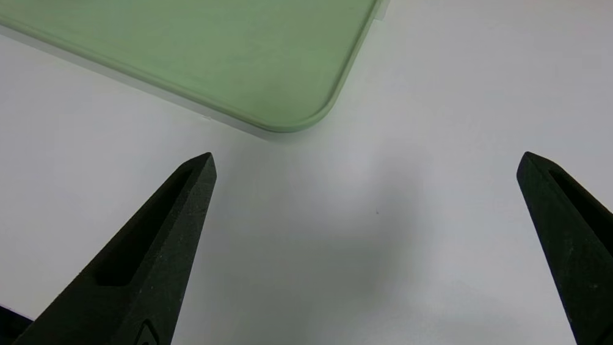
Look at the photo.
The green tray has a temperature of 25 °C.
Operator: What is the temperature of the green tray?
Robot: The green tray is at 25 °C.
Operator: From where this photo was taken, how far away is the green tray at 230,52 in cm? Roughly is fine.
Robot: 26
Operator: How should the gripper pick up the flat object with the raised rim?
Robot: Grasp it by the rim and keep it level.
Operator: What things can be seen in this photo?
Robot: A green tray on a white surface, with two black gripper fingers at the edges.
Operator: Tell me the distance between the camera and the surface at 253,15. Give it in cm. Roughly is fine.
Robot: 27
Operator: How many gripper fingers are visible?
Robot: Two fingers.
